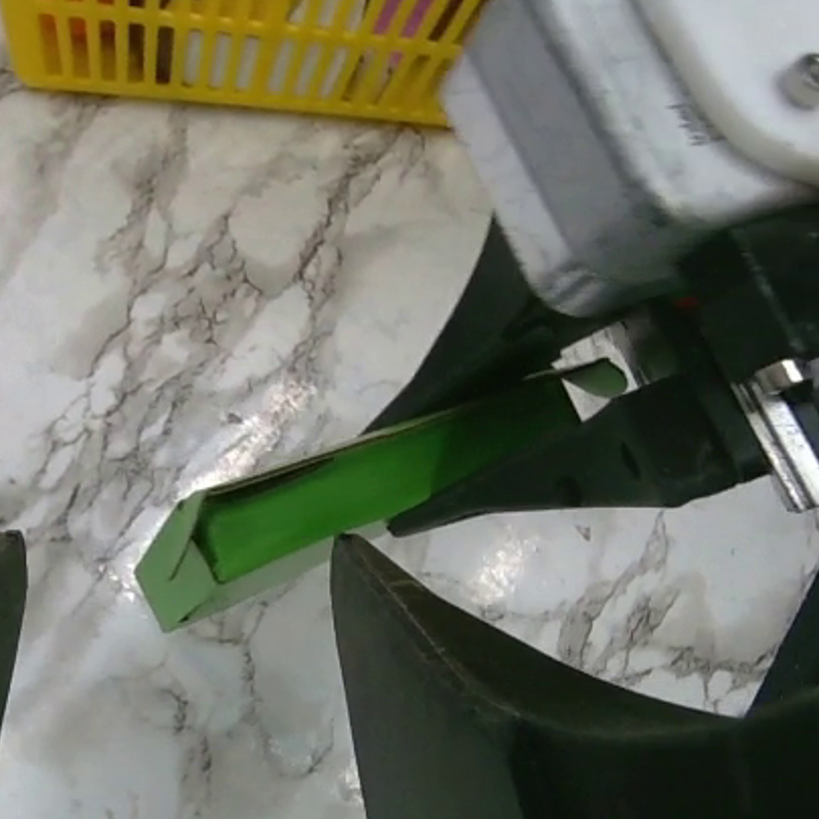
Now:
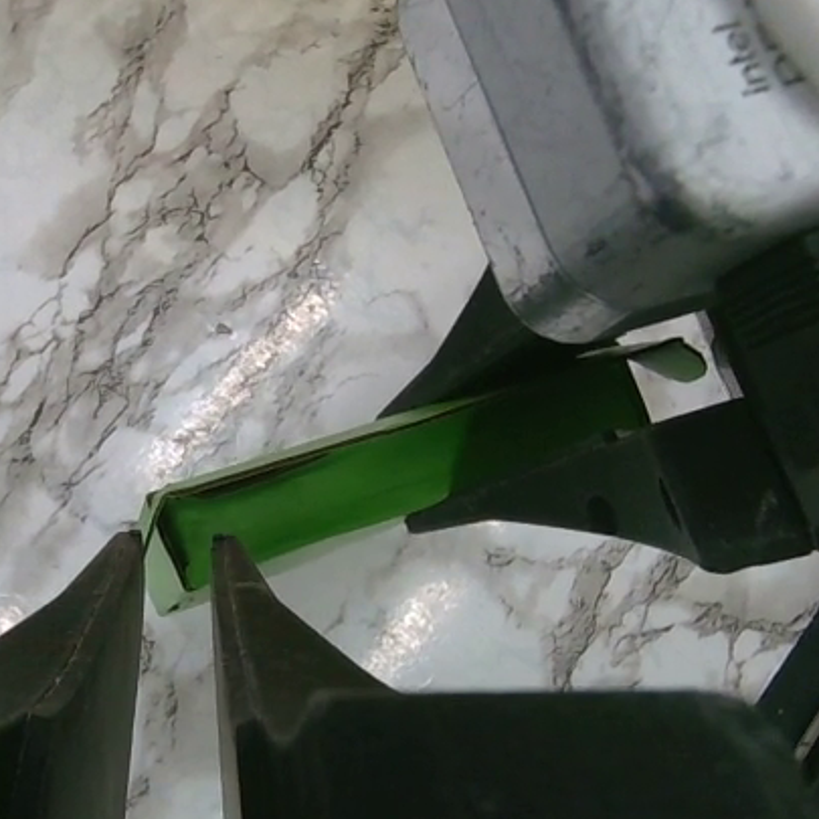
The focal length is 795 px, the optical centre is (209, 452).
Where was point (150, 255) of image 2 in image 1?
[167, 356]
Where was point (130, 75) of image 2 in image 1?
[142, 205]
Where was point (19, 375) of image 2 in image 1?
[55, 463]
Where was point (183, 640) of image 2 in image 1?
[212, 698]
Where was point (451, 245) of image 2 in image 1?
[427, 340]
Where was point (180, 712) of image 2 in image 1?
[214, 766]
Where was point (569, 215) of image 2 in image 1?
moved
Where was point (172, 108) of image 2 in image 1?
[179, 231]
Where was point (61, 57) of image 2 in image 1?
[82, 192]
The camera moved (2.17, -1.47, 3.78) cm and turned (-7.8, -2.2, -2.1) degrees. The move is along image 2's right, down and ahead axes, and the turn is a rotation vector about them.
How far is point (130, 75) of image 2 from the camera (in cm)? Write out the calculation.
Same point in image 1: (142, 205)
Lens distortion: small
Corrected for the turn = (142, 205) rotated by (7.8, 2.2, 2.1) degrees = (182, 79)
Shift in x = 182 − 130 = 52 px
Pixels from centre = 182 − 209 = -27 px
Depth = (focal length × move right − pixels from centre × move ahead) ÷ shift = (795 × 2.17 − (-27) × 3.78) ÷ 52 = (1725.15 − (-102.06)) ÷ 52 = 1827.21 ÷ 52 = 35.1 cm
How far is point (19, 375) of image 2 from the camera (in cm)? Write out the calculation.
Same point in image 1: (55, 463)
Lens distortion: small
Corrected for the turn = (55, 463) rotated by (7.8, 2.2, 2.1) degrees = (87, 349)
Shift in x = 87 − 19 = 68 px
Pixels from centre = 87 − 209 = -122 px
Depth = (focal length × move right − pixels from centre × move ahead) ÷ shift = (795 × 2.17 − (-122) × 3.78) ÷ 68 = (1725.15 − (-461.16)) ÷ 68 = 2186.31 ÷ 68 = 32.2 cm
